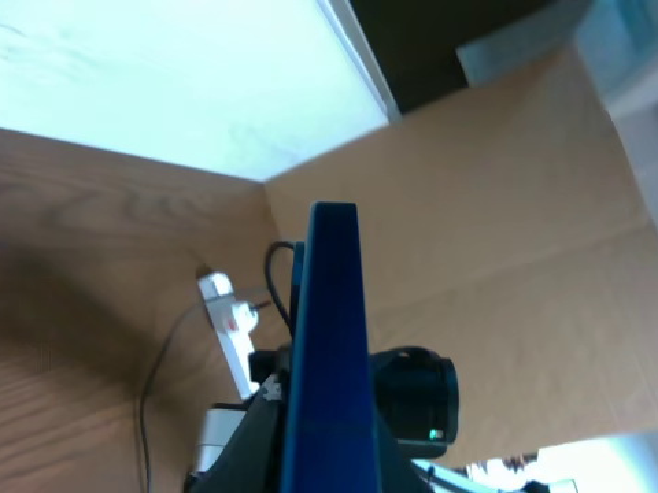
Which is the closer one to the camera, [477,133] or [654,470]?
[477,133]

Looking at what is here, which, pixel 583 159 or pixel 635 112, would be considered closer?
pixel 583 159

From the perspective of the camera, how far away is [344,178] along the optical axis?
3.513ft

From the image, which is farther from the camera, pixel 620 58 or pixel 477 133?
pixel 620 58

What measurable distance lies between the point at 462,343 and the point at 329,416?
3.304ft

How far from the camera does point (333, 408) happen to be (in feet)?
0.224

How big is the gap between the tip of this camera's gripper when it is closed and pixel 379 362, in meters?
0.207

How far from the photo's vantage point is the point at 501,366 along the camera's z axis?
98.6 centimetres

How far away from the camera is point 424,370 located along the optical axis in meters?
0.291

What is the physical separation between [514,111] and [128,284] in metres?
0.827

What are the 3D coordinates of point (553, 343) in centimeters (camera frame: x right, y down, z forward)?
(47.6, 20.6, 95.4)

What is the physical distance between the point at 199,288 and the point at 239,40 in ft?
1.299

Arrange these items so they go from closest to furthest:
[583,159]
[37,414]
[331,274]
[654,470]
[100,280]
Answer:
[331,274] < [37,414] < [100,280] < [583,159] < [654,470]

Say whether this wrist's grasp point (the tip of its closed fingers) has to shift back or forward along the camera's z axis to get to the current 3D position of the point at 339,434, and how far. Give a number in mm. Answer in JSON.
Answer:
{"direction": "back", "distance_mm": 30}

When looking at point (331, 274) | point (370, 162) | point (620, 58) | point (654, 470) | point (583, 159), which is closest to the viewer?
point (331, 274)

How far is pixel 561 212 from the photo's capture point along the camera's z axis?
3.066 ft

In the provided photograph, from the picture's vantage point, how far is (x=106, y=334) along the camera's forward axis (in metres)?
0.502

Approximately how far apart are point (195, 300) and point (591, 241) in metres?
0.788

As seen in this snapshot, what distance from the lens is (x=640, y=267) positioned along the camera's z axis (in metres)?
0.899

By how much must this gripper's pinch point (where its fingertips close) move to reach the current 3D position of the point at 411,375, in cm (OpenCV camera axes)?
(5.6, 4.9, 19.1)

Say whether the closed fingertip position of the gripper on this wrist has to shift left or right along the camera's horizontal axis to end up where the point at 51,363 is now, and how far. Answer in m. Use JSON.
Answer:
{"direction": "left", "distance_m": 0.268}

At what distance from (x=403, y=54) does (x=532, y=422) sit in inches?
31.82

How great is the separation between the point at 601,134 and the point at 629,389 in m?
0.521

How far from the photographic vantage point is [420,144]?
1.013 metres

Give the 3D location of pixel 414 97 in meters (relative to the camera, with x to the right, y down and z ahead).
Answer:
(0.193, -0.336, 1.011)

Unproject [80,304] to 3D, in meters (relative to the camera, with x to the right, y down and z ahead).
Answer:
(-0.275, 0.064, 0.484)

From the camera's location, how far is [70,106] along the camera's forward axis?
0.475 m
